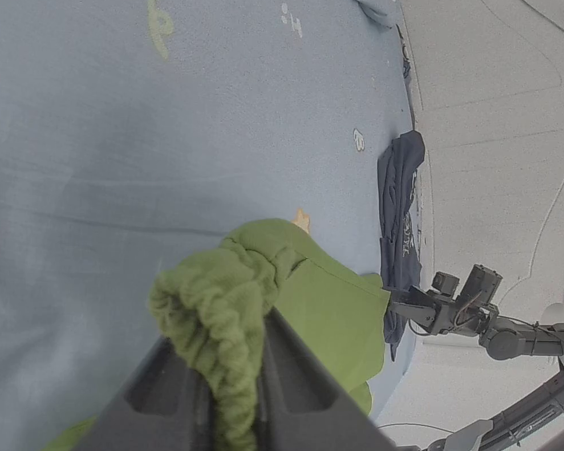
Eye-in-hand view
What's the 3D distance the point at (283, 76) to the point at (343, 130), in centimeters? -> 15.9 cm
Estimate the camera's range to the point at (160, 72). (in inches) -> 6.2 in
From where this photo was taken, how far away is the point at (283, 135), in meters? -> 0.278 m
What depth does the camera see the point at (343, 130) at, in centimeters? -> 41.0 cm
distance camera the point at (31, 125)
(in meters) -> 0.101 m
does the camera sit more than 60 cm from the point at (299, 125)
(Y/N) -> N
